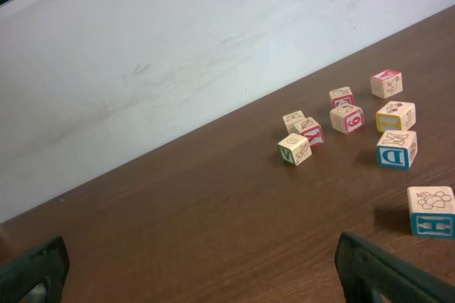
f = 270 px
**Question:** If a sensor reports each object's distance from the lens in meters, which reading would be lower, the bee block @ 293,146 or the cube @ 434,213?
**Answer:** The cube.

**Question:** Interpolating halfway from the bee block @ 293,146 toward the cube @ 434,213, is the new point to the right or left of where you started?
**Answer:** Right.

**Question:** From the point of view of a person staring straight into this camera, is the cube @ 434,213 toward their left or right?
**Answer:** Left.

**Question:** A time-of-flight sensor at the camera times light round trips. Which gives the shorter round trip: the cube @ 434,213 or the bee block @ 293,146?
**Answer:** The cube.

